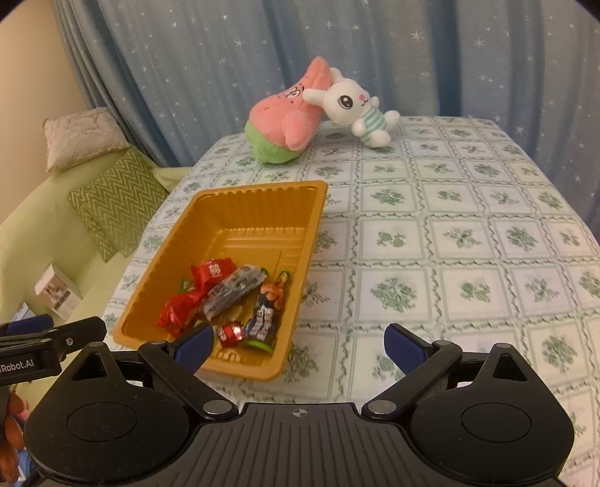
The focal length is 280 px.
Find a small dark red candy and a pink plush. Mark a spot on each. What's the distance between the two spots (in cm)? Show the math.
Small dark red candy: pixel (230, 333), depth ≈ 27.7 cm
Pink plush: pixel (284, 119), depth ≈ 46.8 cm
Offset in the image plane ≈ 33.6 cm
Depth offset = 46.8 - 27.7 = 19.1 cm
Straight-line distance = √(offset in the image plane² + depth offset²) = √(33.6² + 19.1²) = 38.6 cm
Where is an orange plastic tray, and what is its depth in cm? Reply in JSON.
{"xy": [265, 225], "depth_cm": 42.2}
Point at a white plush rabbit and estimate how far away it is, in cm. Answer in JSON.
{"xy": [347, 102], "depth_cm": 45.9}
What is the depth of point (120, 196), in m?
1.013
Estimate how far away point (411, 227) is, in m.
0.359
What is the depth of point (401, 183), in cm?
42.5
